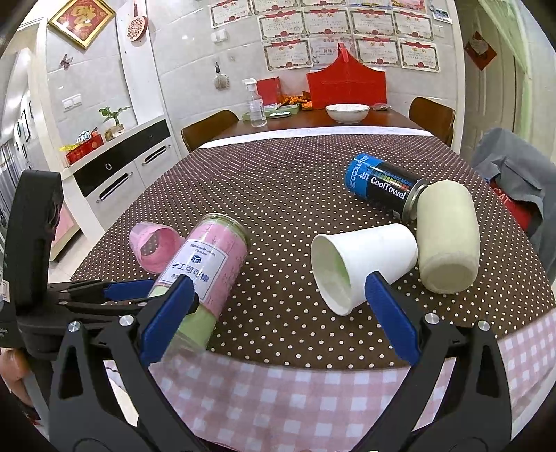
Looking at pixel x=438, y=89 and pixel x=169, y=148, the one further back is pixel x=169, y=148.
Pixel x=348, y=56 is more remote from the camera than pixel x=307, y=290 by 0.602 m.
The depth of pixel x=219, y=92 is 1.249 m.
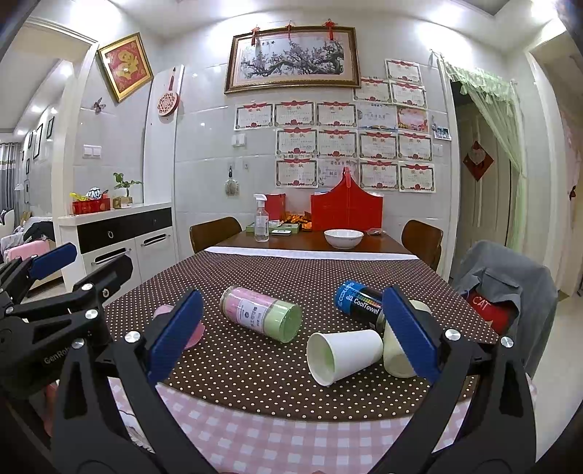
Looking at pixel x=363, y=261 and pixel x=254, y=223, the one further back is pixel x=254, y=223.
The depth of pixel x=461, y=326 is 0.313 m.
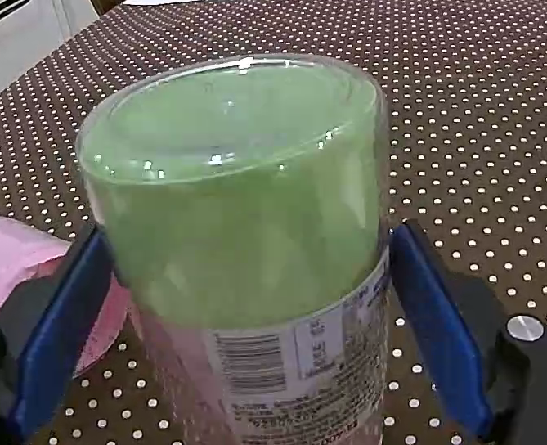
Looking at pixel x=47, y=144 and pixel x=255, y=302, the one further back is pixel x=47, y=144.
The depth of pixel x=90, y=403 is 0.206 m.
